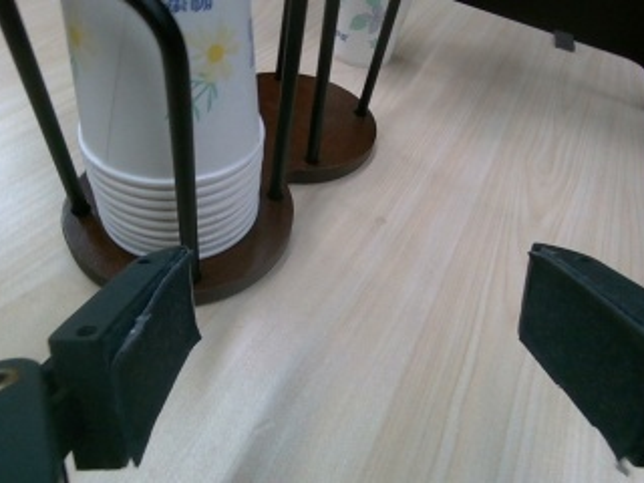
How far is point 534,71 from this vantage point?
40.7 cm

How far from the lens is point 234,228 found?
19.1 cm

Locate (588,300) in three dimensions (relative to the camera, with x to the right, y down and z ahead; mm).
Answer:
(47, 11, 78)

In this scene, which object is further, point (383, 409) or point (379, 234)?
point (379, 234)

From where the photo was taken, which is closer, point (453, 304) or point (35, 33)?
point (453, 304)

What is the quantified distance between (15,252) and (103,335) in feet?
0.546

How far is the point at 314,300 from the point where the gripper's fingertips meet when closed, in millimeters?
89

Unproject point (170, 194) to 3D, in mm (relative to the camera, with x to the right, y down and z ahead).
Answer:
(-55, -17, 158)

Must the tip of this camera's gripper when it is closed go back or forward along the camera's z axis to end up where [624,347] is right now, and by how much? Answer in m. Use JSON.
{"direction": "back", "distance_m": 0.044}

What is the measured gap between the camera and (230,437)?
0.155m

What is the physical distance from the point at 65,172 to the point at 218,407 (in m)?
0.112

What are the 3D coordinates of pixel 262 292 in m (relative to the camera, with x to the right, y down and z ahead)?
(-0.027, 0.023, 0.198)

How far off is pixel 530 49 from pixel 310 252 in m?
0.367

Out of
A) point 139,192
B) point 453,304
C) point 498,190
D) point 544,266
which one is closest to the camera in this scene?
point 544,266

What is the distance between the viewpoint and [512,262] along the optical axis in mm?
236

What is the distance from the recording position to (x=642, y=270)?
248mm

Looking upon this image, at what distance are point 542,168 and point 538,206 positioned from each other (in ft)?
0.145

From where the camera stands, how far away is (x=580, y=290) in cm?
8.0

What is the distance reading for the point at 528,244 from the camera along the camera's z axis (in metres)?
0.247

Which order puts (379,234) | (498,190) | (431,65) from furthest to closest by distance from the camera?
(431,65), (498,190), (379,234)

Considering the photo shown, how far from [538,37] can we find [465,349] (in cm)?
41.4

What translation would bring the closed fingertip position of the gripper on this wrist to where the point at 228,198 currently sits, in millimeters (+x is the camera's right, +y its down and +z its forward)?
(-45, -25, 60)

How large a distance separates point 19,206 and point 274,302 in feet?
0.441

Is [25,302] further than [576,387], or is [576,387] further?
[25,302]

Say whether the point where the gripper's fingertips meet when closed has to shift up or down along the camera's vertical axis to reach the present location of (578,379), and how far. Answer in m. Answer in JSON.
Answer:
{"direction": "down", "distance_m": 0.018}

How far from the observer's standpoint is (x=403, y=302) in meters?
0.207

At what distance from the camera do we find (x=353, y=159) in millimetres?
257
